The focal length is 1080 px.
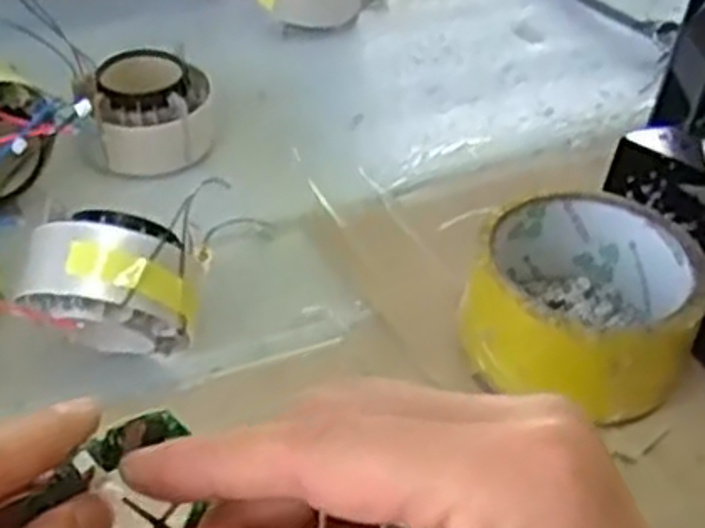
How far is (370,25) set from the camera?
0.65 metres

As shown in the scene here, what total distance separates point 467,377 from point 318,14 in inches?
11.16

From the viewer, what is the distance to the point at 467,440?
0.22 meters

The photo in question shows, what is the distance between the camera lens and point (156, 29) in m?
0.64

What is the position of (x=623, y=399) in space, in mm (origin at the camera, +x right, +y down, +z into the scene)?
(98, 49, 395)

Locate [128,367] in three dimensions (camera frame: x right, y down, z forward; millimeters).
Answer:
(-87, 40, 413)

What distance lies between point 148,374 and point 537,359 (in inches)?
5.79

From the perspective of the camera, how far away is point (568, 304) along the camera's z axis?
444 millimetres

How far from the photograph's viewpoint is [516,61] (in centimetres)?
62.6

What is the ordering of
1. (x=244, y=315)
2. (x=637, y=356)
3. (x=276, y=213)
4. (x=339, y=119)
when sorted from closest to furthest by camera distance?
(x=637, y=356) → (x=244, y=315) → (x=276, y=213) → (x=339, y=119)

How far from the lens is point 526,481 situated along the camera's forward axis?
0.692 feet

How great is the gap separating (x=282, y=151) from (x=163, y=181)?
61 mm

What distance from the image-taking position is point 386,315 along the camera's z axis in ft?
1.46

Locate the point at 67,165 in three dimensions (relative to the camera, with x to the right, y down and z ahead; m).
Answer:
(-0.137, -0.048, 0.512)

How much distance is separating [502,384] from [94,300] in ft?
0.51

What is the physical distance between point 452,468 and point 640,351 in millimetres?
187

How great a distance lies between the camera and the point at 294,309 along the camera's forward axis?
17.64 inches

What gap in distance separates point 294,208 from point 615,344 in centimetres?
17.3

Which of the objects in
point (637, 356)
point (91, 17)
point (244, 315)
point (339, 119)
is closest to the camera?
point (637, 356)

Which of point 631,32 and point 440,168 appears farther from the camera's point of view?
point 631,32

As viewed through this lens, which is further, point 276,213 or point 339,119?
point 339,119

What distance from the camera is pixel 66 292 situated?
36.1cm

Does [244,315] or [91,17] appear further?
[91,17]
